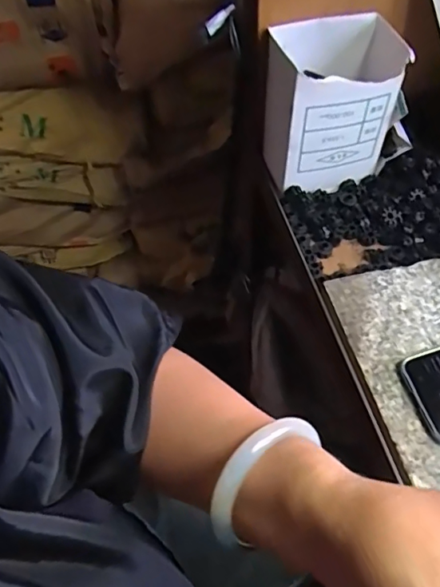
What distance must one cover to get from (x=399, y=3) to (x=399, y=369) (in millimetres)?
382

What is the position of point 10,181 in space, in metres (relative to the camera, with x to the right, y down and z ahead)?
(-0.458, -0.245, 1.115)

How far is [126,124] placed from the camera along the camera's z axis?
1.021 metres

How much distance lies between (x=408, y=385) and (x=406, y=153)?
0.966 ft

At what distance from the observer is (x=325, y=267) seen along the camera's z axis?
1.691 feet

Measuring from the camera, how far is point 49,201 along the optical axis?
119.9 cm

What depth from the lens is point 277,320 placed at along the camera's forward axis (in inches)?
33.87

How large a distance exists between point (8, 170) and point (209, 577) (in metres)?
0.940

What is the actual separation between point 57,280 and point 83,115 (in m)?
0.794

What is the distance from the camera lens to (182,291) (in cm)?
136.0

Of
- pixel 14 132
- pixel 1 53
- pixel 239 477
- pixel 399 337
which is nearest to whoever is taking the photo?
pixel 239 477

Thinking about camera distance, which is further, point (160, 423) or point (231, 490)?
point (160, 423)

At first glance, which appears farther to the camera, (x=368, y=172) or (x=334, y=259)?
(x=368, y=172)

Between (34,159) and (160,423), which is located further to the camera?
(34,159)

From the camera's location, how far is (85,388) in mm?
254

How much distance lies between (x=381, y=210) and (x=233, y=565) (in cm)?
39.1

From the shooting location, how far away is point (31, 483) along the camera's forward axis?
0.252m

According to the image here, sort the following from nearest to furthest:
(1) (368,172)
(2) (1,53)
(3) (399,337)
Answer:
(3) (399,337), (1) (368,172), (2) (1,53)

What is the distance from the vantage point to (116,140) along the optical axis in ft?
3.418

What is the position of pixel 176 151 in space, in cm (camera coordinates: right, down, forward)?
(-9.5, -31.1, 109.9)

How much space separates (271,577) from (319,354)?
15.38 inches

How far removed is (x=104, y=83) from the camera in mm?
923

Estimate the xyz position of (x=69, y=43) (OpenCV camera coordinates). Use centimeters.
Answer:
(-26.2, -43.5, 88.3)
